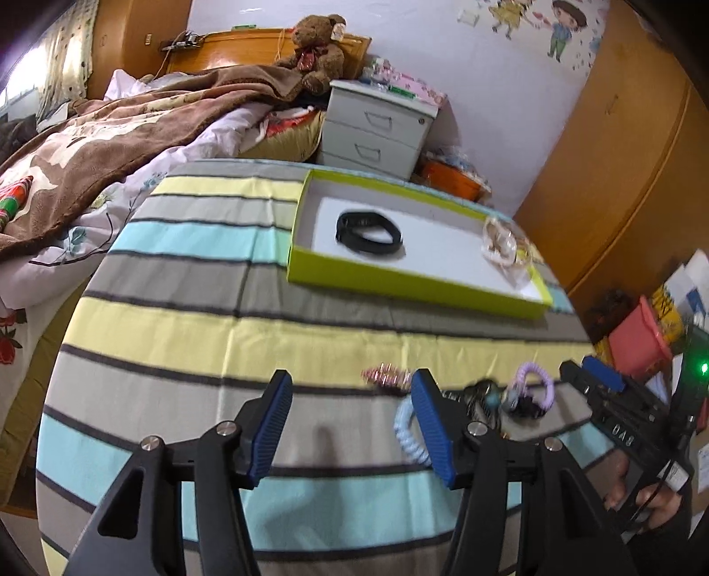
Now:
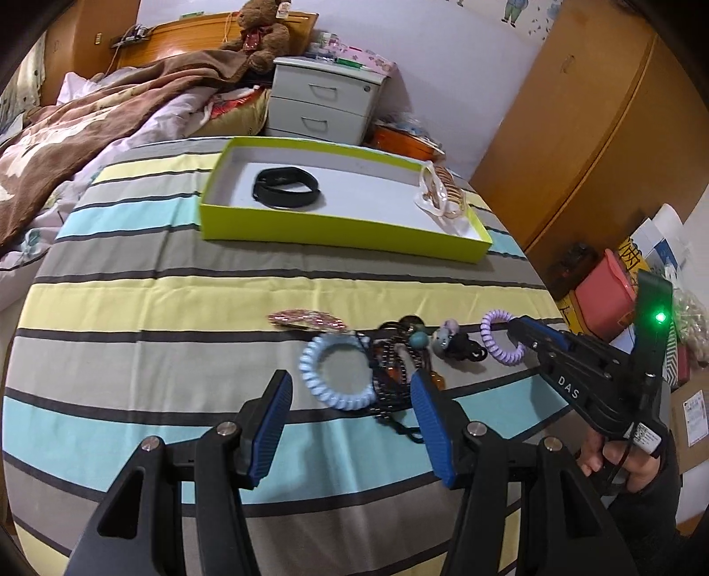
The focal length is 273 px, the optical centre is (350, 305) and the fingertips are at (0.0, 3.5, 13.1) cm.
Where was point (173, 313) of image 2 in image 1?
[262, 360]
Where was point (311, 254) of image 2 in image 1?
[397, 308]
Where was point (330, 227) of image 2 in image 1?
[414, 282]
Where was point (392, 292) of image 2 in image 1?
[469, 351]
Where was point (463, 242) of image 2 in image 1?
[530, 302]
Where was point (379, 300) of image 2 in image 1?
[458, 359]
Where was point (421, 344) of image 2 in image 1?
[494, 404]
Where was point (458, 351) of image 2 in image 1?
[523, 410]
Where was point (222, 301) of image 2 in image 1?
[315, 353]
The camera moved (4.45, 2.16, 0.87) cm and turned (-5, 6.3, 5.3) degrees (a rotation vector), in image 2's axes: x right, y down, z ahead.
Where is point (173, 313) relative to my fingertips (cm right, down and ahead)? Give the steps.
Match in image 1: (262, 360)
Lens distortion: too large to triangulate
Depth by eye ~ 15.1 cm
Right of the camera ~ -11.5 cm
Down from the camera ~ 0.5 cm
Offset = (right, down, depth) - fingertips = (-11.5, 0.5, 15.1) - (0.0, 3.5, 13.1) = (-11.5, -3.0, 2.0) cm
Would the fingertips close on that exact spot? no
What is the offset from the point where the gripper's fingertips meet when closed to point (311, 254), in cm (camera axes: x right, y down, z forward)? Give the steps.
Match in image 1: (397, 308)
Lens distortion: small
With the camera's turn undone = (397, 308) rotated by (5, -6.3, -5.3) degrees = (366, 281)
Disparity in x = 366 - 311 = 55 px
Pixels from centre = 366 - 350 = 16 px
Depth = (focal length * move right - pixels from centre * move ahead) / disparity = (273 * 4.45 - 16 * 0.87) / 55 = (1214.85 - 13.92) / 55 = 1200.93 / 55 = 21.8 cm
Right of the camera = (x - centre x) * depth / focal length = (311 - 350) * 21.8 / 273 = -3.1 cm
Down from the camera = (y - centre y) * depth / focal length = (254 - 305) * 21.8 / 273 = -4.1 cm
Offset = (right, down, depth) - fingertips = (-3.1, -4.1, 21.8) - (0.0, 3.5, 13.1) = (-3.1, -7.6, 8.7) cm
Would the fingertips close on that exact spot? no
